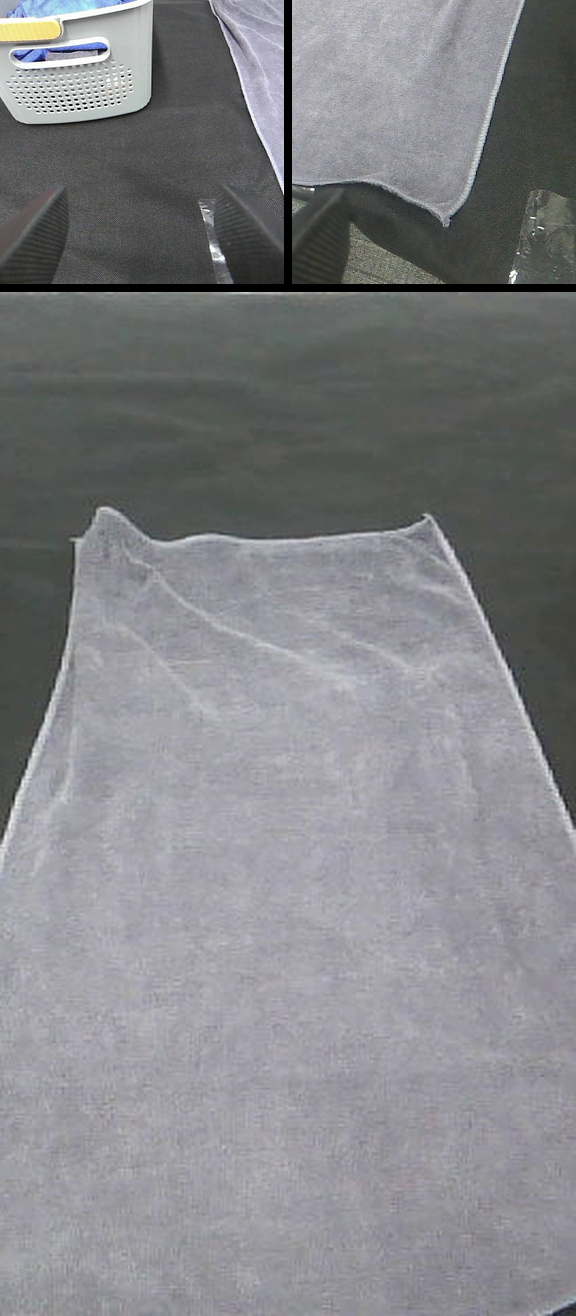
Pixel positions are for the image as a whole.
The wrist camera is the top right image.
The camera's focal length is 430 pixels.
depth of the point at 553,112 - 15 inches.
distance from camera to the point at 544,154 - 14 inches.
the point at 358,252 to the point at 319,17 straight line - 31 inches.
